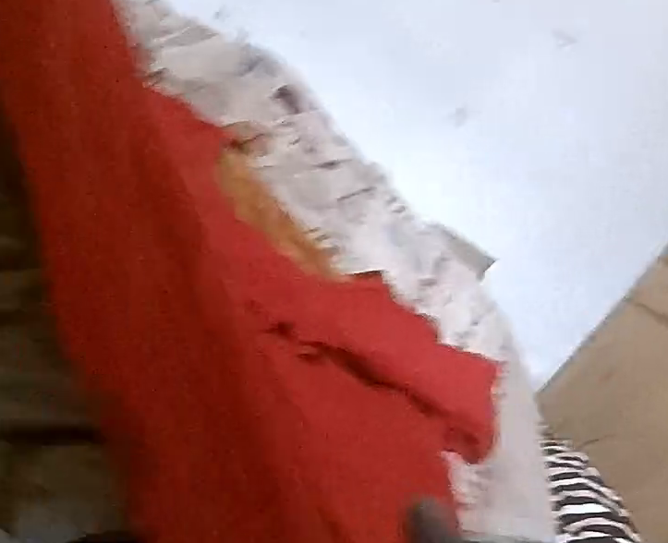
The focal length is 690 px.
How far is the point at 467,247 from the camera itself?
1401 mm

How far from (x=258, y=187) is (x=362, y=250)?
16.5 cm

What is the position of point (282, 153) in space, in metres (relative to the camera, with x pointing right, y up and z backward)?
(-0.054, 0.124, -0.717)

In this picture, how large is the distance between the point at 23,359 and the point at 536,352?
5.229 ft

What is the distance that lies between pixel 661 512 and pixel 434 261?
576 mm

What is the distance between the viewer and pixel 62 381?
0.640 ft

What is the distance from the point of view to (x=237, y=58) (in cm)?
79.1

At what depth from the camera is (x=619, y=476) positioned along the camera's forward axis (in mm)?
1124

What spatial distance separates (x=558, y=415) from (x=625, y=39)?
927 mm

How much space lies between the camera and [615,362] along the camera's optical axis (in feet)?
4.698

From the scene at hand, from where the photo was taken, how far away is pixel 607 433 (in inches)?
49.67

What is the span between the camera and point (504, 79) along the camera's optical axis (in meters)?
1.567

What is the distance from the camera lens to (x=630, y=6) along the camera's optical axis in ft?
4.975

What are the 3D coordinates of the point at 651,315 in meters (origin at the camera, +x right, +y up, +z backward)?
(0.717, -0.085, -1.443)

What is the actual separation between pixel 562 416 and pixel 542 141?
645 millimetres

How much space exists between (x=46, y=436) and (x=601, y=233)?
1616 mm

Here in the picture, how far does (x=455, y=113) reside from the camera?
158.5 centimetres

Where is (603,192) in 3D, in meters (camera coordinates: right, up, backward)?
(0.655, 0.203, -1.592)
